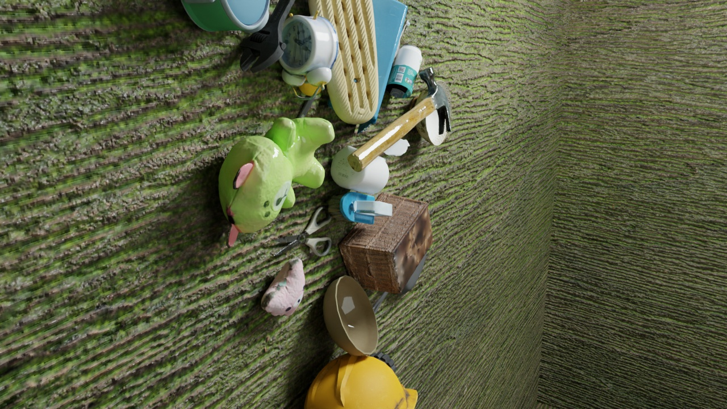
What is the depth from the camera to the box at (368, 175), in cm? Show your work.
Edges: (332, 160), (406, 151)
Physical size across the view ≈ 13.9 cm
Size in the image = √((406 − 332)² + (160 − 151)²) = 75 px
Focal length ≈ 520 px
Distance from the camera = focal length × physical size / size in the image = 520 × 13.9 / 75 = 96.4 cm
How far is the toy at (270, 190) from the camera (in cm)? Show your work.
Edges: (221, 206), (332, 125)
Physical size across the view ≈ 19.3 cm
Size in the image = √((332 − 221)² + (206 − 125)²) = 137 px
Distance from the camera = focal length × physical size / size in the image = 520 × 19.3 / 137 = 73.3 cm
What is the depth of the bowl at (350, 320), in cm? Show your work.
Edges: (337, 278), (363, 356)
Physical size across the view ≈ 15.3 cm
Size in the image = √((363 − 337)² + (356 − 278)²) = 82 px
Distance from the camera = focal length × physical size / size in the image = 520 × 15.3 / 82 = 97.0 cm
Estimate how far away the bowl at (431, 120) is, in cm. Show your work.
Edges: (437, 81), (438, 145)
Physical size across the view ≈ 14.6 cm
Size in the image = √((438 − 437)² + (145 − 81)²) = 64 px
Distance from the camera = focal length × physical size / size in the image = 520 × 14.6 / 64 = 118.6 cm
